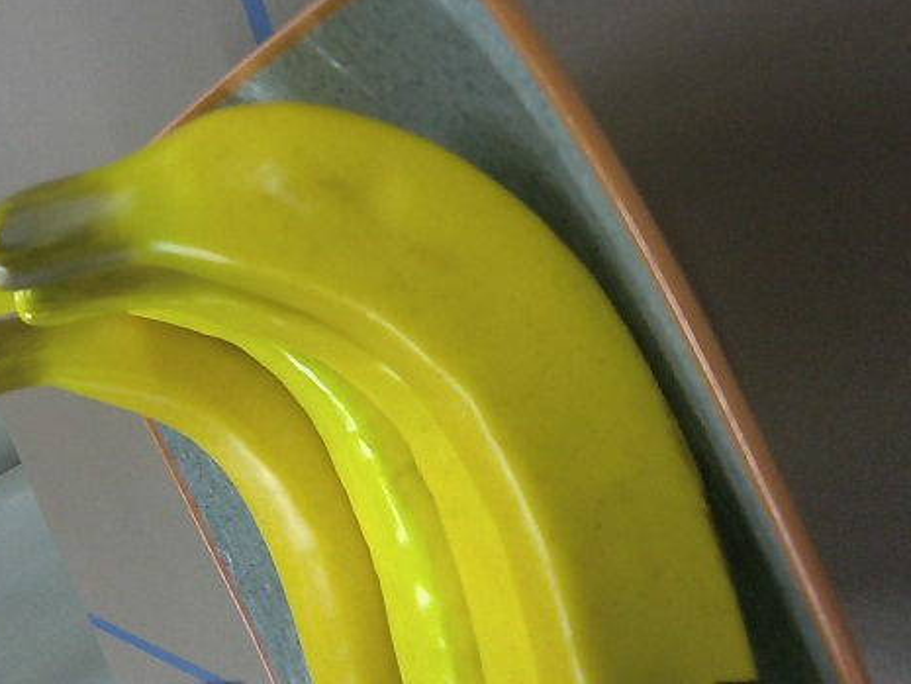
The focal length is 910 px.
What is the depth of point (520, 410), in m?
0.126
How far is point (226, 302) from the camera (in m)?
0.135
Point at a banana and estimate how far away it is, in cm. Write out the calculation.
Location: (332, 244)
Edge pixels: (120, 161), (739, 613)
Span in pixels = sqrt((739 - 120)**2 + (613 - 161)**2) = 766 px
Physical span ~ 11.3 cm
Distance from the camera = focal length * physical span / span in pixels = 910 * 11.3 / 766 = 13.4 cm
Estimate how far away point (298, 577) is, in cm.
18.4
